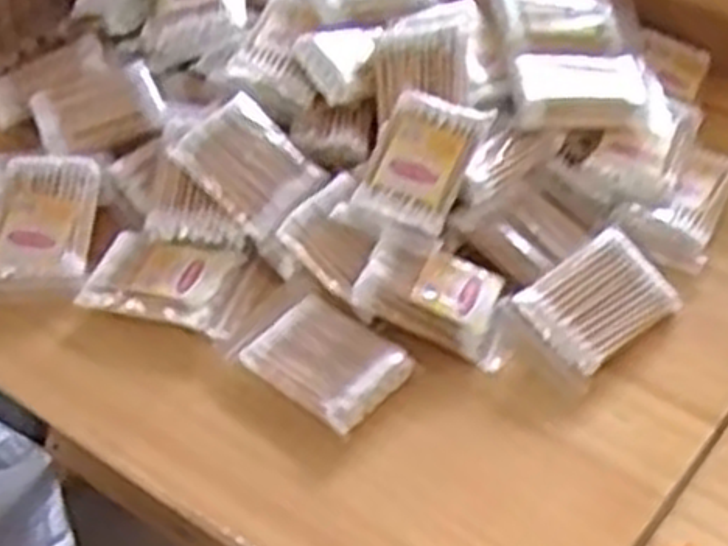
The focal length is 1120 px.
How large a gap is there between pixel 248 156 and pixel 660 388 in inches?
10.92

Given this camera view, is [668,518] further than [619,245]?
No

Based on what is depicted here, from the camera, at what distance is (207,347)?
0.620 meters

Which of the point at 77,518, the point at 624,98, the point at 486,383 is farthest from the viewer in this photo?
the point at 77,518

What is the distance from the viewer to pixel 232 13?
29.27 inches

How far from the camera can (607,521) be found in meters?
0.531

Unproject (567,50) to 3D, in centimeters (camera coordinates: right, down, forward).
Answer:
(12.4, -13.5, 69.2)

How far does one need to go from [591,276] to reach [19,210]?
1.095 feet

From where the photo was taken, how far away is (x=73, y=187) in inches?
26.86

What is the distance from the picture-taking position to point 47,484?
42.92 inches

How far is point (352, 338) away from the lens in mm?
618

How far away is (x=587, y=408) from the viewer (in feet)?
1.905

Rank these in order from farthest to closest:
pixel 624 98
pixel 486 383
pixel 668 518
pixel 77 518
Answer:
1. pixel 77 518
2. pixel 624 98
3. pixel 486 383
4. pixel 668 518

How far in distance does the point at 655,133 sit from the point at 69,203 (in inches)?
13.58

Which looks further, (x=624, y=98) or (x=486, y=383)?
(x=624, y=98)

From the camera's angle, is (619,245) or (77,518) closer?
(619,245)

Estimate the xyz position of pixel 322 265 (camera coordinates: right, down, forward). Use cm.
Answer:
(-2.2, -0.4, 63.9)

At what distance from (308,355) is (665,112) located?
25.9cm

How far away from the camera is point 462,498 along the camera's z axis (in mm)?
547

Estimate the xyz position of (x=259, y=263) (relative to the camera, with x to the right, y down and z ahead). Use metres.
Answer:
(-0.060, -0.004, 0.665)

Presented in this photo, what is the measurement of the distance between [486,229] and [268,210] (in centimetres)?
12.4

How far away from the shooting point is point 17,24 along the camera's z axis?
82.1 centimetres

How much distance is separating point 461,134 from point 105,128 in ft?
0.746
